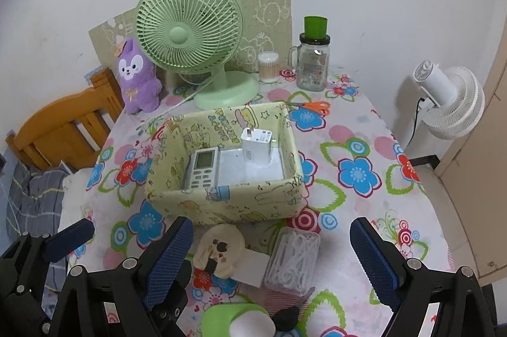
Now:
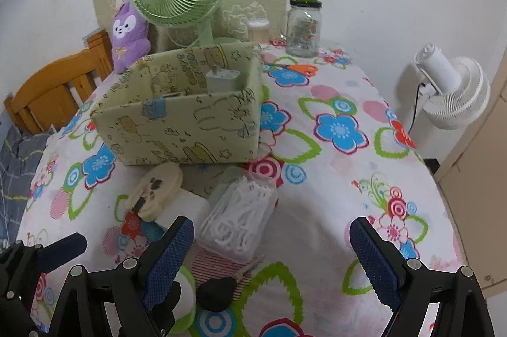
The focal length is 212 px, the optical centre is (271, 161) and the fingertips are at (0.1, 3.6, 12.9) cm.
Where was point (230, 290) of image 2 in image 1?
[295, 314]
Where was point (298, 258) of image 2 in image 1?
[338, 284]
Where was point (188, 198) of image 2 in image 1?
[254, 256]
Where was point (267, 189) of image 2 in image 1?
[311, 239]
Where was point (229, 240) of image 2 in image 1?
[292, 282]
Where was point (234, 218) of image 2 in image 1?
[293, 266]
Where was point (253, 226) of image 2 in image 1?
[307, 269]
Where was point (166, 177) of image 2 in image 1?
[230, 240]
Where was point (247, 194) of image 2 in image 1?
[299, 247]
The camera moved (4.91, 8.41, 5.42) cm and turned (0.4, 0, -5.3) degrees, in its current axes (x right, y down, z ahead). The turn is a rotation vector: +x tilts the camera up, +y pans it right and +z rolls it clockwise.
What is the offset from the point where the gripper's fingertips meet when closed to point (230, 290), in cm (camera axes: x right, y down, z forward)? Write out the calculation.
In image 1: (295, 314)
Lens distortion: too large to triangulate
Depth by eye ≈ 16.0 cm
Right of the camera ≈ -3.6 cm
Down from the camera ≈ 11.4 cm
From the fingertips = (right, down, depth) − fingertips = (-3.6, 11.4, 16.0) − (0.1, 3.6, 12.9) = (-3.7, 7.8, 3.1) cm
If I closed now, would that point be between the fingertips? no
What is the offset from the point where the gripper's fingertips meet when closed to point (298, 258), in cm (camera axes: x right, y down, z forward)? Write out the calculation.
In image 1: (338, 284)
Lens distortion: too large to triangulate
Depth by eye ≈ 18.3 cm
Right of the camera ≈ 2.5 cm
Down from the camera ≈ 9.1 cm
From the fingertips = (right, down, depth) − fingertips = (2.5, 9.1, 18.3) − (0.1, 3.6, 12.9) = (2.4, 5.5, 5.4) cm
If I closed now, would that point be between the fingertips? no
